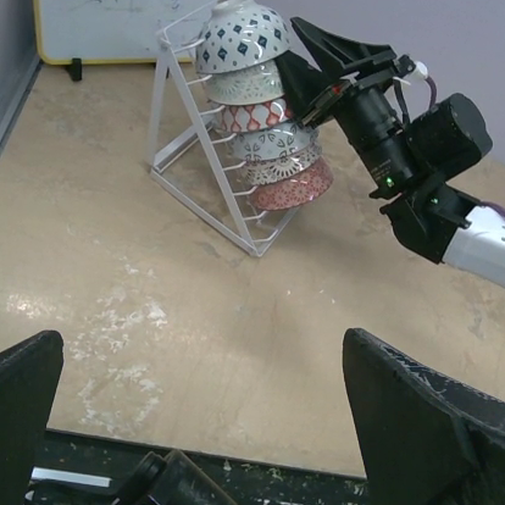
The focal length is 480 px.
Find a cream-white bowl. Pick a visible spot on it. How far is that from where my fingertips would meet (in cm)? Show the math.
Where the fingertips would meet: pixel (201, 339), depth ≈ 14.8 cm
Cream-white bowl: pixel (244, 34), depth ≈ 50.2 cm
Ahead = object depth - fingertip depth = 50.2 - 14.8 = 35.4 cm
Right of the fingertips ≈ 2.6 cm
Down from the fingertips ≈ -26.3 cm
Straight-line distance = sqrt(ahead^2 + right^2 + down^2) = sqrt(35.4^2 + 2.6^2 + (-26.3)^2) = 44.2 cm
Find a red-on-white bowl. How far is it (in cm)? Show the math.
Position in the image: (301, 188)
Edges: (257, 207), (331, 172)
Size in pixels = sqrt((331 - 257)^2 + (207 - 172)^2) = 82 px
True size ≈ 10.5 cm
Distance = focal length * true size / size in pixels = 480 * 10.5 / 82 = 61.5 cm
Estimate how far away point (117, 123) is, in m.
0.692
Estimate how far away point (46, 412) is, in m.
0.137
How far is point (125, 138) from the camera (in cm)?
68.4
